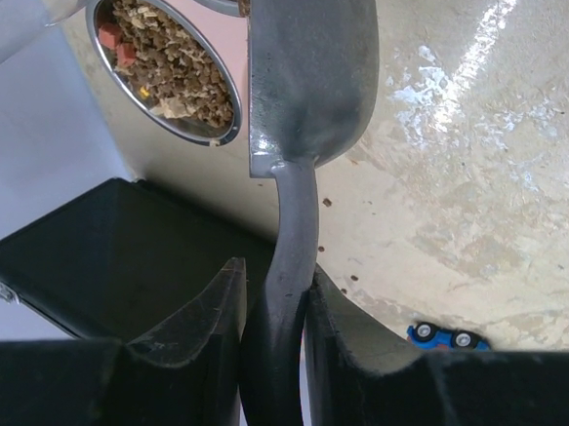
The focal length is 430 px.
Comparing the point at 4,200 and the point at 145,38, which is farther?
the point at 4,200

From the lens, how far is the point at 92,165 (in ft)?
2.00

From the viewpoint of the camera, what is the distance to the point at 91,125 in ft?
1.85

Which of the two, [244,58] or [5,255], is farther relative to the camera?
[5,255]

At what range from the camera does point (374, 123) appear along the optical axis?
12.16 inches

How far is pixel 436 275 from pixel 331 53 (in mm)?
353

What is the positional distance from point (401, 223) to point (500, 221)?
8.8cm

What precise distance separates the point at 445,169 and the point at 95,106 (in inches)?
17.27

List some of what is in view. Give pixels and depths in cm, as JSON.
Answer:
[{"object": "grey scoop", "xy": [311, 65], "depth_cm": 11.6}, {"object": "filled bowl", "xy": [165, 59], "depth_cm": 30.4}]

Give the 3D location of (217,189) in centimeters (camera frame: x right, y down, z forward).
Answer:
(-8.5, -2.9, 53.2)

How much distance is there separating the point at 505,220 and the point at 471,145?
0.07 m

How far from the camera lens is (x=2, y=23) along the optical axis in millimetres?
194

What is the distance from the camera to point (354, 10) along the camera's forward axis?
118mm

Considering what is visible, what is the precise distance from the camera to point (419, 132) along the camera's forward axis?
0.29m

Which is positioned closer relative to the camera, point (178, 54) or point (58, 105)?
point (178, 54)

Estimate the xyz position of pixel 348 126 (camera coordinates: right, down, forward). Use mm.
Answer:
(19, -26, 125)

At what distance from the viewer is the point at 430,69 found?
252mm

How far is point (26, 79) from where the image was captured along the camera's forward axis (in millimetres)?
451
